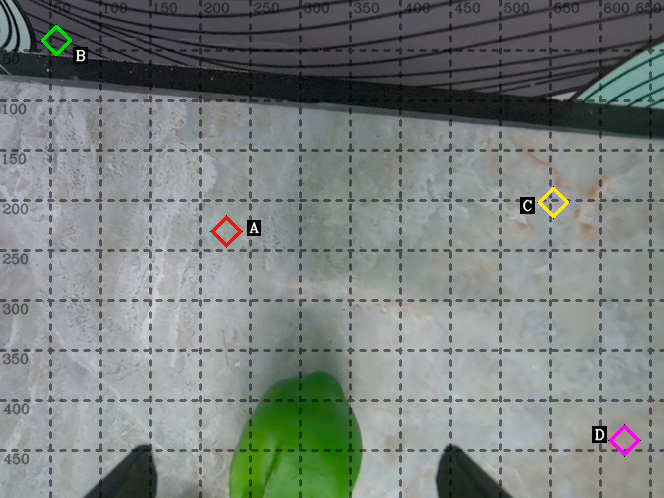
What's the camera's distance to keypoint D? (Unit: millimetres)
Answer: 163
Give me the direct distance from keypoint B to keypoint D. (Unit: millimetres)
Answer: 371
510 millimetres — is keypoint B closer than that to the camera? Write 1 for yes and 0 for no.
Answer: 1
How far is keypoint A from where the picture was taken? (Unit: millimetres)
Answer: 182
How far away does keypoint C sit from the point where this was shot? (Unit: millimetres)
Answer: 183
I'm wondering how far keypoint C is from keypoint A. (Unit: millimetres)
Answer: 166
